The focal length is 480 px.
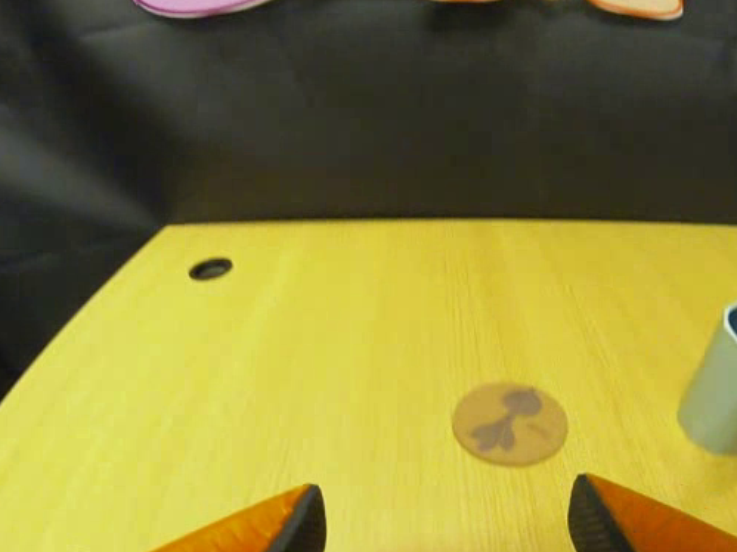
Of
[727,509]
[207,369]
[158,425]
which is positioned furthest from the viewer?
[207,369]

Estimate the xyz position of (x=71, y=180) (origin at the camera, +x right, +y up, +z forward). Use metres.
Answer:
(-0.428, 0.154, 0.564)

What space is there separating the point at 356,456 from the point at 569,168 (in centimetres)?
48.7

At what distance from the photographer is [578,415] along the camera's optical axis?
1.005 feet

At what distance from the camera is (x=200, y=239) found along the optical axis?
612 millimetres

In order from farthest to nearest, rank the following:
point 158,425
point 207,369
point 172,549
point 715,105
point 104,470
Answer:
point 715,105 > point 207,369 > point 158,425 > point 104,470 > point 172,549

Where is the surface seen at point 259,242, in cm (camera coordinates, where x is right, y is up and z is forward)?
(-14.1, 4.9, 59.5)

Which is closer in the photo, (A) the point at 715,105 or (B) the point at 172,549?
(B) the point at 172,549

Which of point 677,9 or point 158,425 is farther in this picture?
point 677,9

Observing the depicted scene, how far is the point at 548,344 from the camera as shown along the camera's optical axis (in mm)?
384

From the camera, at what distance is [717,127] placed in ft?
1.609

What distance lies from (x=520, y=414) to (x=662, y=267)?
1.086ft

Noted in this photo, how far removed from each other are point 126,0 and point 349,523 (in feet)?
2.134

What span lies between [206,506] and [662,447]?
0.311 meters

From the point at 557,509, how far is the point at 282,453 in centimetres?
18.2

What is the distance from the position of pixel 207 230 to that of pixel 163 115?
193mm

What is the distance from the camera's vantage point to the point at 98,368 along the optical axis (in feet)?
1.233

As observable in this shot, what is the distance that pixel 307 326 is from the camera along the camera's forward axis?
0.428 metres

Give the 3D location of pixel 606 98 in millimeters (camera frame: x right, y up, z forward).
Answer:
(287, 260, 499)

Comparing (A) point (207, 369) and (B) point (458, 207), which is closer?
(A) point (207, 369)

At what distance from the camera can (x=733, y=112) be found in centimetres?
47.2

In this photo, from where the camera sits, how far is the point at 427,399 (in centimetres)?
33.7

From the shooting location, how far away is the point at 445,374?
14.17 inches
